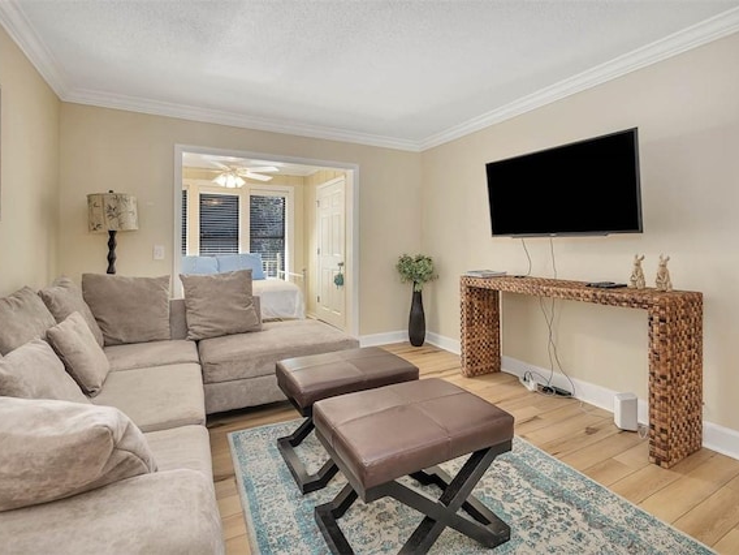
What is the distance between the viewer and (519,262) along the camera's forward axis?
357cm

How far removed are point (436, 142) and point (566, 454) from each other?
3451mm

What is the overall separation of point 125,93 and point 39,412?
330cm

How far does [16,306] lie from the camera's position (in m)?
1.75

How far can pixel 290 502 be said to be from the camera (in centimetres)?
179

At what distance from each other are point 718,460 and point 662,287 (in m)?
1.00

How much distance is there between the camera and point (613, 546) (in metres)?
1.58

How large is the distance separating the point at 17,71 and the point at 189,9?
1175 mm

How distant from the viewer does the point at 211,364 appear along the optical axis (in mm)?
2514

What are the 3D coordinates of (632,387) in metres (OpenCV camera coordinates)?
(1.84, 0.77, 2.78)

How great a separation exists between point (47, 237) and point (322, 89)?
8.03 feet

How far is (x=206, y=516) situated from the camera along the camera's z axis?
0.86 metres

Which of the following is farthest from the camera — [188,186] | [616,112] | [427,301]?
[188,186]

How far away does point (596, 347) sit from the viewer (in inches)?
118

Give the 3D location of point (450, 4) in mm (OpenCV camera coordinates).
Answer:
(433, -1462, 2098)

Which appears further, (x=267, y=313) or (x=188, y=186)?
(x=188, y=186)

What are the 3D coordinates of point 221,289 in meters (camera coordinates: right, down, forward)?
(-1.19, 0.10, 3.09)

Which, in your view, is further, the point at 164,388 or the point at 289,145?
the point at 289,145

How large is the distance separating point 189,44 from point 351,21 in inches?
43.0

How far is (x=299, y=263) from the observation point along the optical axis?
6.73m

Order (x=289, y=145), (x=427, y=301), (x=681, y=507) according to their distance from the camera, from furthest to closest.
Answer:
(x=427, y=301) → (x=289, y=145) → (x=681, y=507)

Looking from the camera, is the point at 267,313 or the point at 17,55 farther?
the point at 267,313

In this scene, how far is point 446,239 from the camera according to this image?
446 cm
